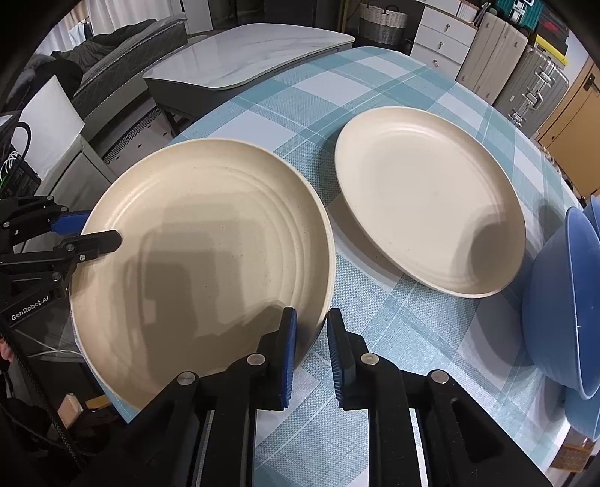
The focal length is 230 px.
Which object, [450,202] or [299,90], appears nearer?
[450,202]

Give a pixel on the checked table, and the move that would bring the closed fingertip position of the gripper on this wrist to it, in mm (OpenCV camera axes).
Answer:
(412, 337), offset (72, 18, 17)

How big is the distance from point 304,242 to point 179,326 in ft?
0.337

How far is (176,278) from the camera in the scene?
14.4 centimetres

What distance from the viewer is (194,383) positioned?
62mm

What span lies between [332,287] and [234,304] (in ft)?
0.210

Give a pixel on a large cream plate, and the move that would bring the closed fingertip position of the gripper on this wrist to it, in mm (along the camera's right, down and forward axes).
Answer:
[195,255], offset (-82, -40, 20)

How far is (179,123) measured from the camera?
788 mm

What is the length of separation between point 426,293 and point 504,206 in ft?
0.460

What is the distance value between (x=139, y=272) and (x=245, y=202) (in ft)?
0.327

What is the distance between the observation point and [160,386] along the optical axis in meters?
0.112

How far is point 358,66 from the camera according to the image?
266 millimetres

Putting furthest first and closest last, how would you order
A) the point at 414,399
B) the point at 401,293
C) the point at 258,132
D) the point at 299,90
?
the point at 299,90
the point at 258,132
the point at 401,293
the point at 414,399

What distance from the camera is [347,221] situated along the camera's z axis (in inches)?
6.76

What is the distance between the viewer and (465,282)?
15.0 centimetres

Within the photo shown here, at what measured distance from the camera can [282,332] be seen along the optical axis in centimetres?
9.6

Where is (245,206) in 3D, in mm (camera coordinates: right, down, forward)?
(-47, -39, 159)

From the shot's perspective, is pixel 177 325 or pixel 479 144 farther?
pixel 479 144

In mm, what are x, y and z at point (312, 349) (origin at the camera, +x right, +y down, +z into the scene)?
(2, 58, 142)

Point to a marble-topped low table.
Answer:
(244, 56)
